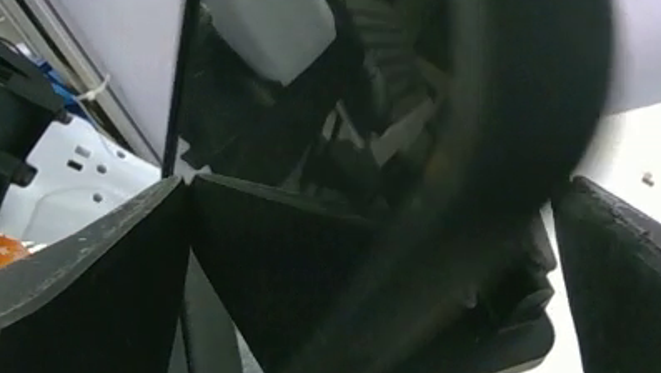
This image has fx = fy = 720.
1. Between the spot at (39,370) and the spot at (60,370), what's the distance? In cm, please.
0.5 cm.
2. Need to know how much deeper the spot at (129,295) is than the spot at (39,370). In cm, please.
2.7 cm.
3. Estimate how far from the lens the spot at (120,302) is. In cm, please.
10.9 cm.
4. I need to know if the spot at (49,297) is closer than 20 cm to the camera.
Yes.
